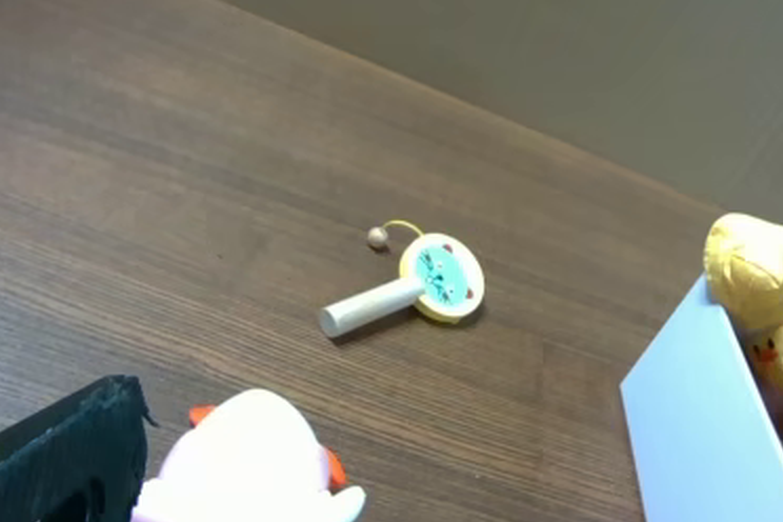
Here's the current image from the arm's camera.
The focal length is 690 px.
What's the range from the camera to the pink toy? Answer in a sentence.
Answer:
The z-distance from the camera to the pink toy is 8.2 inches.
For alignment with the pink toy, what lateral step should the arm take? Answer in a sentence.
Answer:
The lateral move that lines the hand up with the pink toy is 2.9 inches left.
In image space from the wrist cam, does the gripper go up or down toward the pink toy? Answer in a sentence.
Answer:
For the jaws to point directly at the pink toy, the camera frame direction is down.
